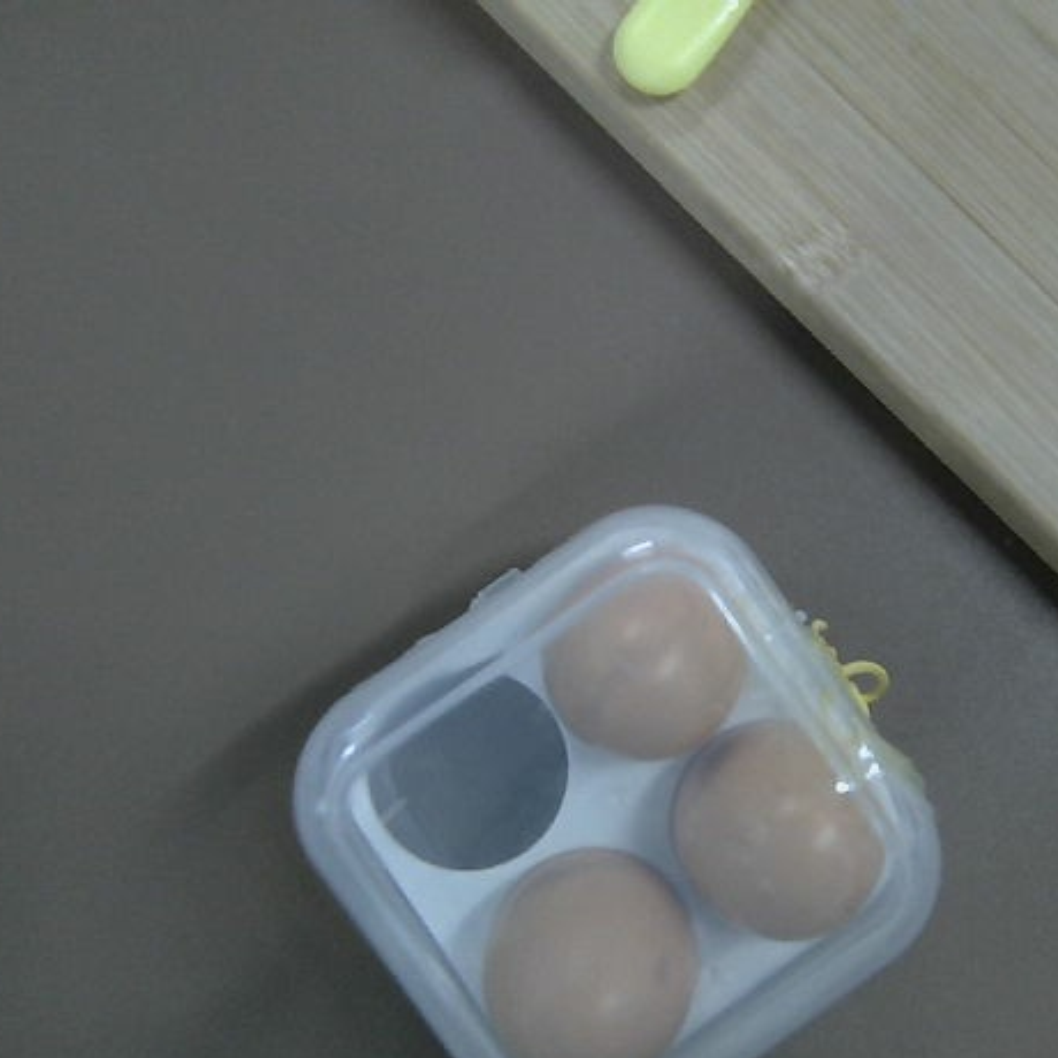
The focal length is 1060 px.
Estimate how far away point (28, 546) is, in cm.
26.0
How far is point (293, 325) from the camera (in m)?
0.265
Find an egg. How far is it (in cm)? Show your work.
Location: (589, 953)
Edges: (490, 936), (689, 1002)
Apparent size = √((689 - 490)² + (1002 - 936)²) = 210 px
Physical size ≈ 4.1 cm
Depth = focal length × physical size / apparent size = 1060 × 4.1 / 210 = 20.7 cm
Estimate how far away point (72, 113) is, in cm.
26.9
